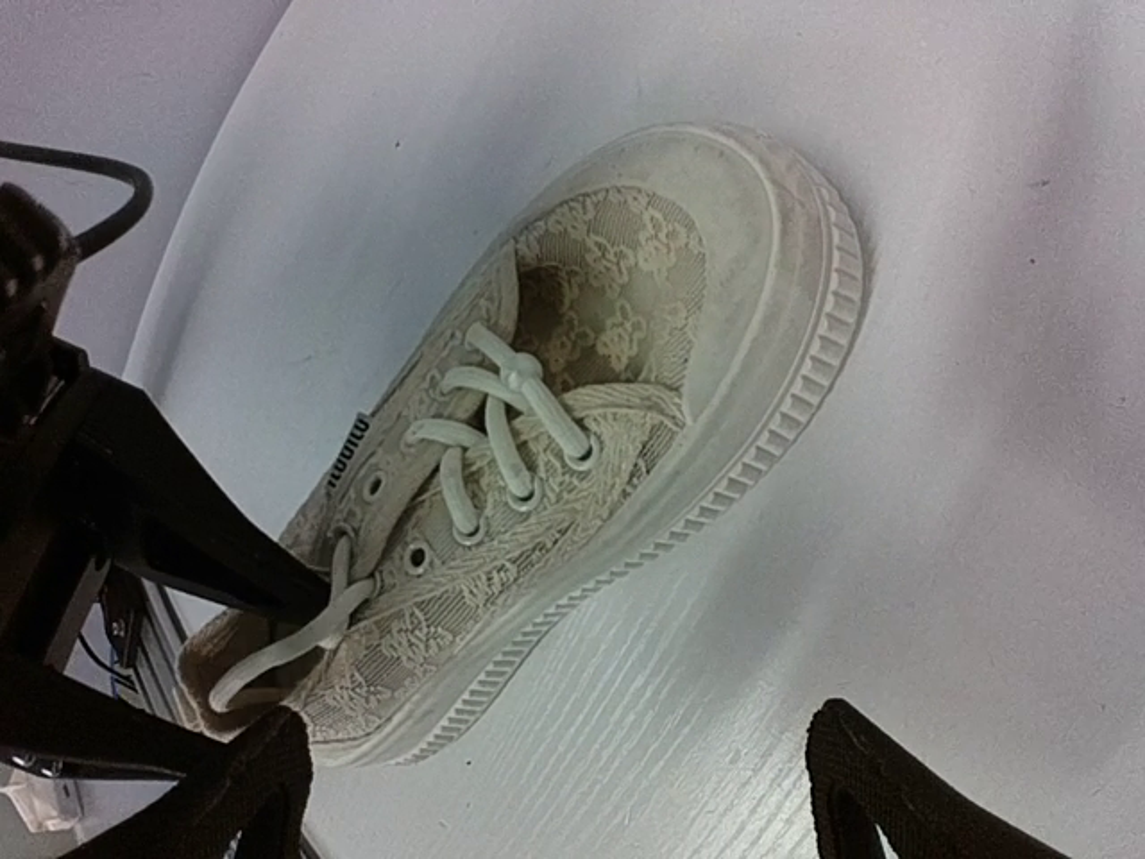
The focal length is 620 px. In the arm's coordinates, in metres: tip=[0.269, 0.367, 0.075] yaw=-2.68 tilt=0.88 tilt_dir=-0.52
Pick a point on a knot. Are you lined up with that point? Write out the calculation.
Knot: at (523, 367)
Spot straight below the gripper: (725, 671)
Error right in the image ≈ -0.026 m
Error up in the image ≈ 0.076 m
Image right, in the arm's axes = (cos(yaw), sin(yaw)) = (cos(-2.68), sin(-2.68)) = (-0.895, -0.445)
Image up, in the arm's axes = (-sin(yaw), cos(yaw)) = (0.445, -0.895)
Move = error right * image right + error up * image up = -0.026 * (-0.895, -0.445) + 0.076 * (0.445, -0.895) = (0.057, -0.056) m
Goal = tip + move = (0.269, 0.367) + (0.057, -0.056) = (0.326, 0.311) m
Length of the move = sqrt(0.057^2 + (-0.056)^2) = 0.080 m
Lined up (within 0.02 m)? 0.080 >= 0.02, so no
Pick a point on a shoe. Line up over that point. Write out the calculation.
Shoe: at (650, 335)
Spot straight below the gripper: (725, 671)
Error right in the image ≈ 0.001 m
Error up in the image ≈ 0.081 m
Image right, in the arm's axes = (cos(yaw), sin(yaw)) = (cos(-2.68), sin(-2.68)) = (-0.895, -0.445)
Image up, in the arm's axes = (-sin(yaw), cos(yaw)) = (0.445, -0.895)
Move = error right * image right + error up * image up = 0.001 * (-0.895, -0.445) + 0.081 * (0.445, -0.895) = (0.035, -0.073) m
Goal = tip + move = (0.269, 0.367) + (0.035, -0.073) = (0.304, 0.294) m
Length of the move = sqrt(0.035^2 + (-0.073)^2) = 0.081 m
Lined up before moving (within 0.02 m)? 0.081 >= 0.02, so no
